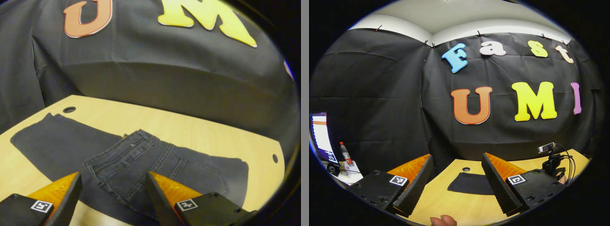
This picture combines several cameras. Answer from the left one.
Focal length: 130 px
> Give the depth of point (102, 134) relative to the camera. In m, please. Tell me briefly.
Point (102, 134) sits about 0.275 m away.
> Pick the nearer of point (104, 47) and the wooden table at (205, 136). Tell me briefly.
The closer one is the wooden table at (205, 136).
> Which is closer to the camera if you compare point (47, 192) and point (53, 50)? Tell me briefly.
Point (47, 192), by the look of it.
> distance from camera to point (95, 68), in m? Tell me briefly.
It's 0.438 m away.
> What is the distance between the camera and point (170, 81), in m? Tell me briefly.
Depth: 0.392 m.
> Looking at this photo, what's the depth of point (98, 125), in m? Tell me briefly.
Somewhere near 0.323 m.
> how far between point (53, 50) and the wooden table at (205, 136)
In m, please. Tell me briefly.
Somewhere around 0.799 m.
